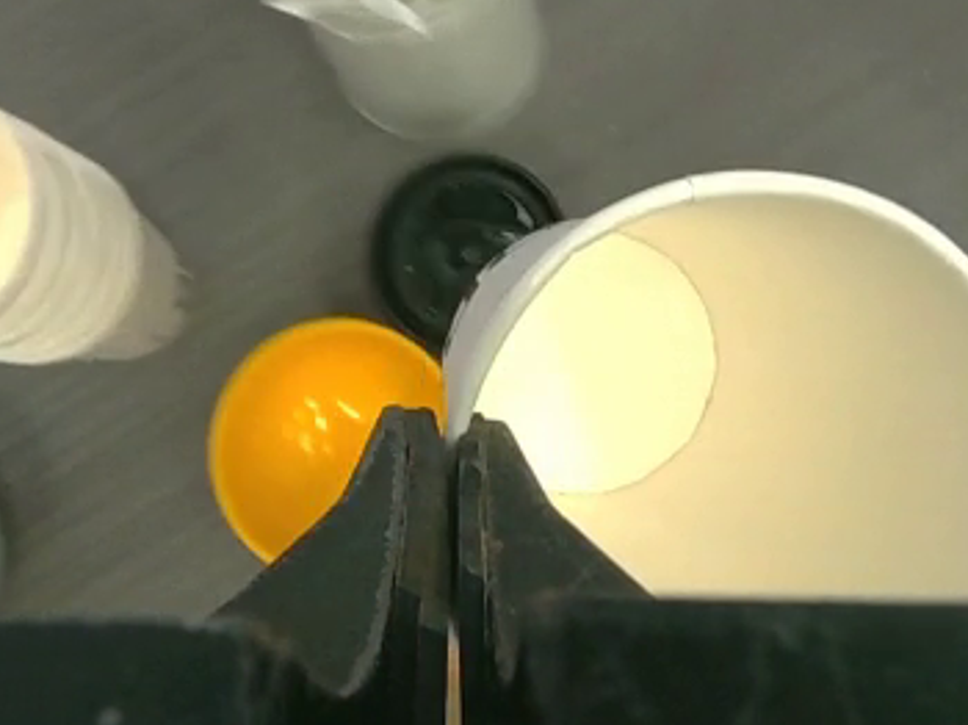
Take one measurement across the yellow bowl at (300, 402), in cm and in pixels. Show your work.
Physical span ≈ 10.4 cm
Edges: (217, 494), (403, 337)
Span in pixels = √((403 − 217)² + (494 − 337)²) = 243 px
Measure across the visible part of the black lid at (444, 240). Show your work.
Physical span ≈ 8.3 cm
Edges: (384, 305), (516, 163)
Span in pixels = √((516 − 384)² + (305 − 163)²) = 194 px
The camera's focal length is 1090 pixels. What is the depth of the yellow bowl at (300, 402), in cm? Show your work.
Depth = focal length × physical span / span in pixels = 1090 × 10.4 / 243 = 46.7 cm
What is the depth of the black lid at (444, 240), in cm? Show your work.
Depth = focal length × physical span / span in pixels = 1090 × 8.3 / 194 = 46.6 cm
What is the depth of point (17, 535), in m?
0.53
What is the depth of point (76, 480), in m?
0.53
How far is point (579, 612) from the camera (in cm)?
3.5
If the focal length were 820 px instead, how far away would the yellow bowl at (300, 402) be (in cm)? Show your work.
Depth = focal length × physical span / span in pixels = 820 × 10.4 / 243 = 35.1 cm
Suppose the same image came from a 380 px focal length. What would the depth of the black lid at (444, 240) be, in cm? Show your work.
Depth = focal length × physical span / span in pixels = 380 × 8.3 / 194 = 16.3 cm
